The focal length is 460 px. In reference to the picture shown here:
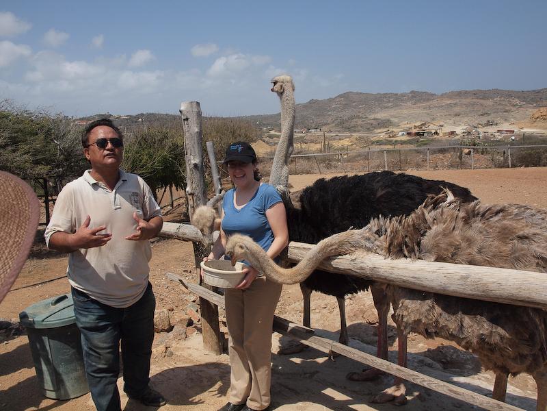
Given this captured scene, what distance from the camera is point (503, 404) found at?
2.26 m

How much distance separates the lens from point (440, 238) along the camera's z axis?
8.02 ft

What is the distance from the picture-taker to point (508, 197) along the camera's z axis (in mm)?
11508

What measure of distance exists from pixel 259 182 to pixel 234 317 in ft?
2.86

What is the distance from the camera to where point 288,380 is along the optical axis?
374 centimetres

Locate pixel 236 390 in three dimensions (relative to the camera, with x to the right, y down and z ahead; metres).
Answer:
(-0.24, 1.21, 3.04)

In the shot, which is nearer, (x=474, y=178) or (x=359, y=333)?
(x=359, y=333)

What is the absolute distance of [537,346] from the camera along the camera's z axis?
2203 mm

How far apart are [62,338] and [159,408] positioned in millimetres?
862

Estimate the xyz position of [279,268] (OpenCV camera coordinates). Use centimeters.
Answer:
(4, 35, 259)

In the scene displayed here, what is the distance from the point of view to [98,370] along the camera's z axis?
9.15ft

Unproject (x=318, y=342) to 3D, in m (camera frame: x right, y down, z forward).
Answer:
(0.30, 0.90, 3.05)

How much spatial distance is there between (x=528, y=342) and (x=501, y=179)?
1408 centimetres

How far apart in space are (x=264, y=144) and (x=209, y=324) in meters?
26.4

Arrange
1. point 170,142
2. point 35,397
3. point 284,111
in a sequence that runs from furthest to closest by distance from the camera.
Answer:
point 170,142
point 284,111
point 35,397

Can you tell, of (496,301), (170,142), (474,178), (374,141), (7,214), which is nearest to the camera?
(7,214)

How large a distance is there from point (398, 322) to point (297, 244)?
0.85 metres

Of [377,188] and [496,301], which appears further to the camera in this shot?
[377,188]

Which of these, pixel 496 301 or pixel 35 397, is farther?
pixel 35 397

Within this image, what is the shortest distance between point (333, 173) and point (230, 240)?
1769 centimetres

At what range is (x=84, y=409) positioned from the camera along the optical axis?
3303 mm

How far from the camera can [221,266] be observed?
9.82 ft

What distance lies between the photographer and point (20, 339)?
4539mm
